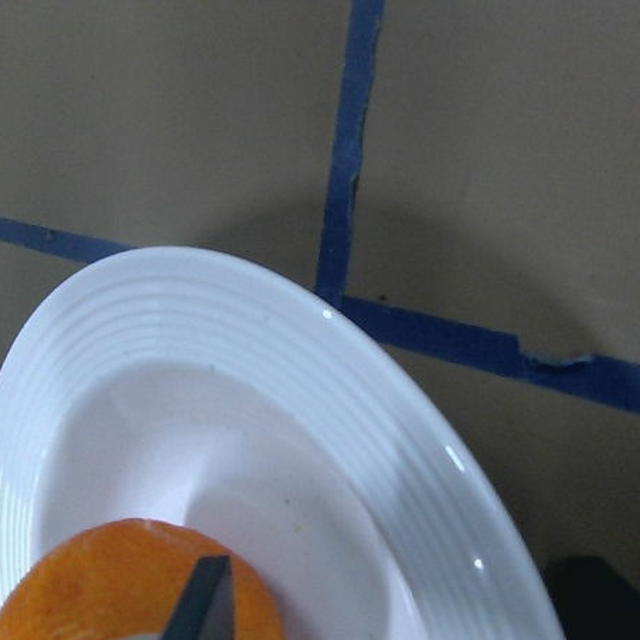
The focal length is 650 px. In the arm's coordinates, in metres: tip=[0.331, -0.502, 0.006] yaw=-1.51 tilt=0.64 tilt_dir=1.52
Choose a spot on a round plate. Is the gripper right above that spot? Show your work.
Round plate: pixel (180, 388)
Going straight down, the gripper lands at: (398, 581)
Error right in the picture ≈ -0.057 m
Error up in the picture ≈ 0.047 m
Picture right, in the arm's axes = (cos(yaw), sin(yaw)) = (cos(-1.51), sin(-1.51)) = (0.061, -0.998)
Picture up, in the arm's axes = (-sin(yaw), cos(yaw)) = (0.998, 0.061)
Move = error right × picture right + error up × picture up = -0.057 × (0.061, -0.998) + 0.047 × (0.998, 0.061) = (0.043, 0.060) m
Goal = tip + move = (0.331, -0.502) + (0.043, 0.060) = (0.374, -0.442) m
Distance to move = √(0.043² + 0.060²) = 0.074 m
Lined up (within 0.02 m)? 0.074 ≥ 0.02, so no
